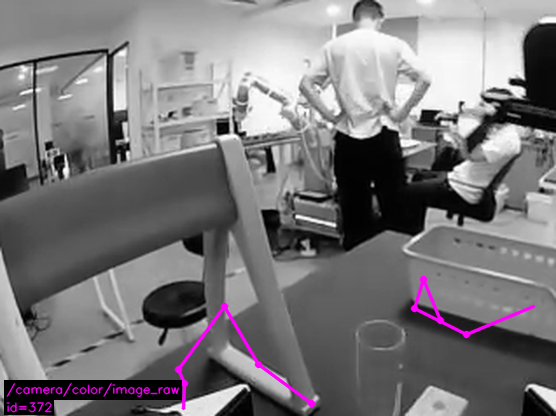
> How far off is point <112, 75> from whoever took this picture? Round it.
5.3 metres
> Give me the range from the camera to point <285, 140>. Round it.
3.3 metres
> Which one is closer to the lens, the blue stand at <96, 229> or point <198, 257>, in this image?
the blue stand at <96, 229>
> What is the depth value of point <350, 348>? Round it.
0.4 metres
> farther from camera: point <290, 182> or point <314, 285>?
point <290, 182>
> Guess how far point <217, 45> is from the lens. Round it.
4.9 metres
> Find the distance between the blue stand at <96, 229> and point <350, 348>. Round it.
0.3 metres
